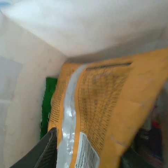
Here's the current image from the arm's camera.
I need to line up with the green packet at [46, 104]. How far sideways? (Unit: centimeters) Left: 4.4 centimeters
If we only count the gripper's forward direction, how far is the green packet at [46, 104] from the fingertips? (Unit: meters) 0.077 meters
